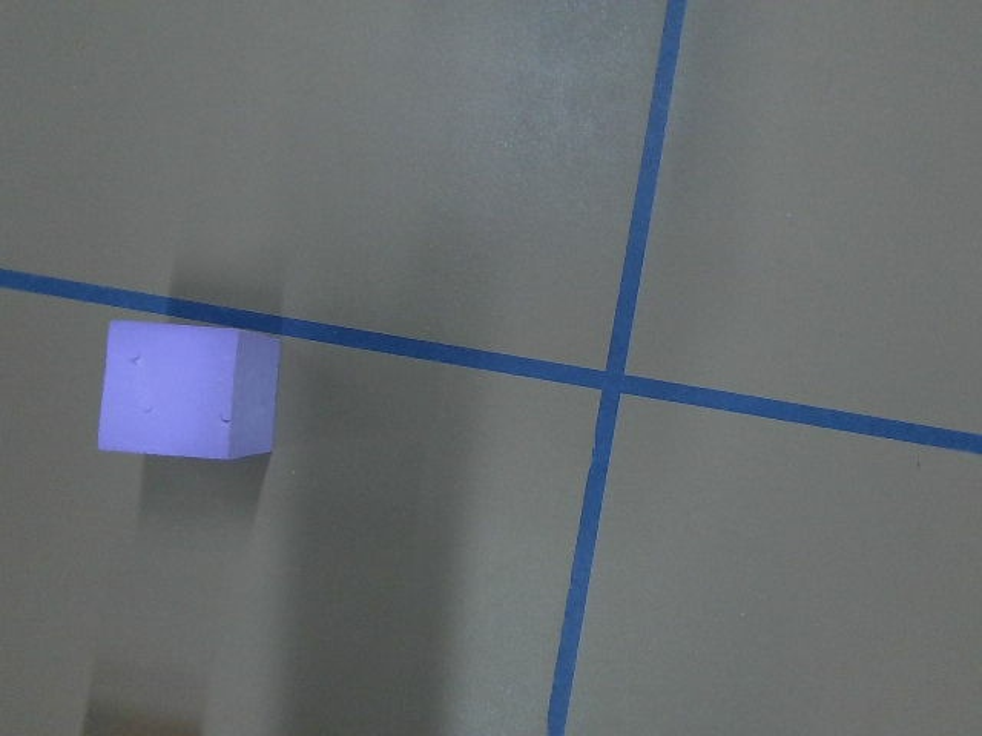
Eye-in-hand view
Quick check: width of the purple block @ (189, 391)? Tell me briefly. About 7.9 cm.
